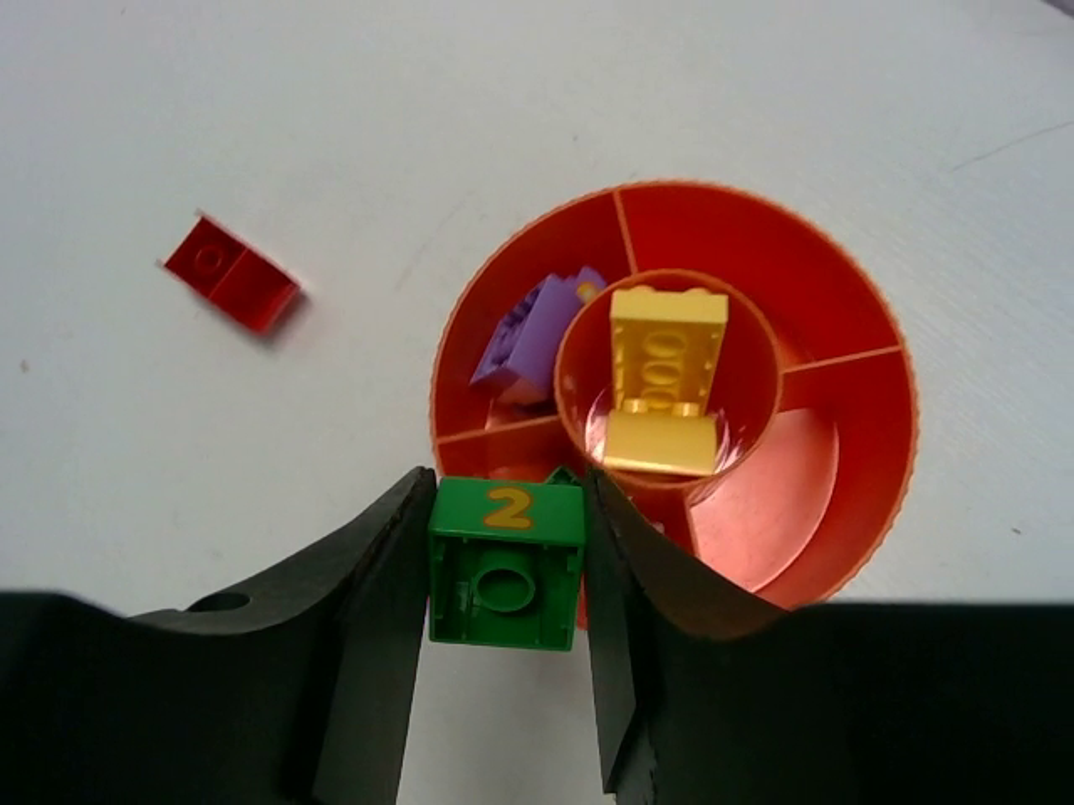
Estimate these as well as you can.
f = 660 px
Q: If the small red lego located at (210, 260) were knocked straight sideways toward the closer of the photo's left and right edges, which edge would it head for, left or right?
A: Left
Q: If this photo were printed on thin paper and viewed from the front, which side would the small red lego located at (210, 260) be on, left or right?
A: Left
